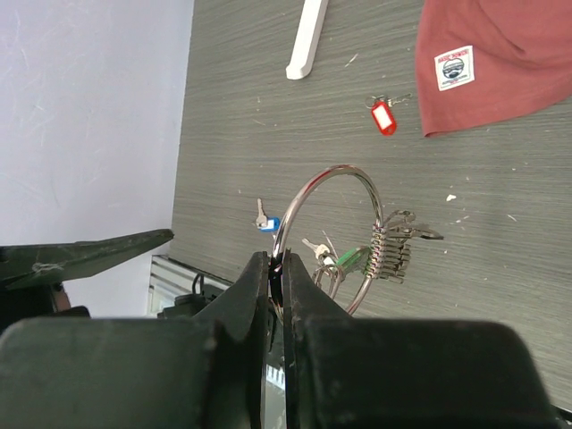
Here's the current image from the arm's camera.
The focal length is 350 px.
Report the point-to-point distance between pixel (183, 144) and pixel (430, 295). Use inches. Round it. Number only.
23

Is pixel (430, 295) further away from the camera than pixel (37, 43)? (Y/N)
N.

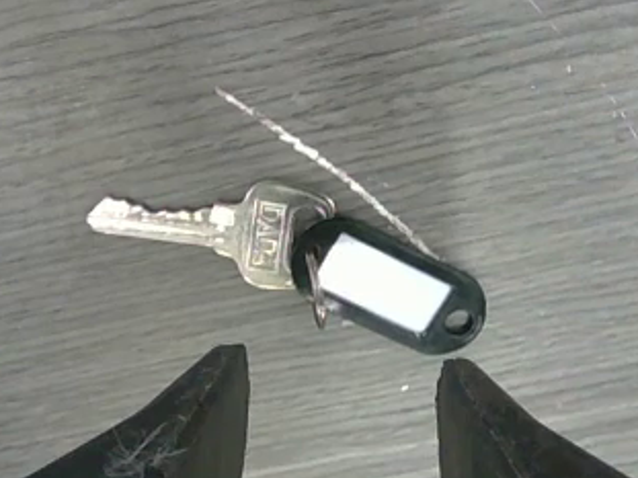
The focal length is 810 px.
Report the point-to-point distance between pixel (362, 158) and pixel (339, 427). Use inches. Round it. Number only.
3

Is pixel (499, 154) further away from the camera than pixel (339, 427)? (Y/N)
N.

